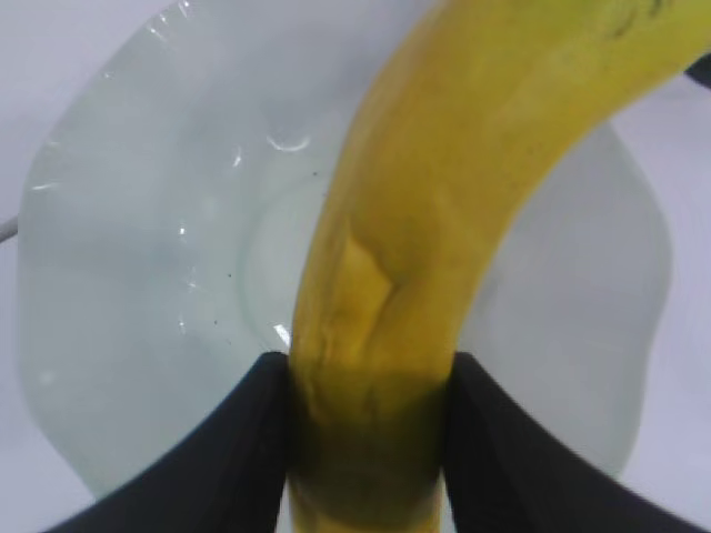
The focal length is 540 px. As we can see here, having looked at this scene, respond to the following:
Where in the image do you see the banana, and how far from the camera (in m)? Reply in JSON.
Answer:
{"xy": [443, 223], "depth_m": 0.092}

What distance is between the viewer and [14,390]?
0.778 feet

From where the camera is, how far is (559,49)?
87 mm

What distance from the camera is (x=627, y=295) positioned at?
0.765 feet

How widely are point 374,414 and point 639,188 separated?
0.19 metres

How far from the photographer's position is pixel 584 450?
224 mm

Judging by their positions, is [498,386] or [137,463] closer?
[498,386]

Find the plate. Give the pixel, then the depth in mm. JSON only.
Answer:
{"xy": [143, 278], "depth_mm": 228}

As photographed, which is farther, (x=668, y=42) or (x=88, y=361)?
(x=88, y=361)

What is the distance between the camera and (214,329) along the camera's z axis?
0.765 ft

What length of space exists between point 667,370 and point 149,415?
217 mm

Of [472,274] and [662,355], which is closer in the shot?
[472,274]

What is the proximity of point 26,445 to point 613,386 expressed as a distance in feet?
0.81

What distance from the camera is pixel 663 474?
0.22m

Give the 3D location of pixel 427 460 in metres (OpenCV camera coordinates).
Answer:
(0.014, 0.042, 0.108)

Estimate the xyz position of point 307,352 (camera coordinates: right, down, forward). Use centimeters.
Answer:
(-0.9, 1.9, 10.1)

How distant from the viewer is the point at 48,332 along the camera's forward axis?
240 mm

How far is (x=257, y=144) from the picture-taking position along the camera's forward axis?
0.23 meters

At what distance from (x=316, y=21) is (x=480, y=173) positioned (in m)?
0.15
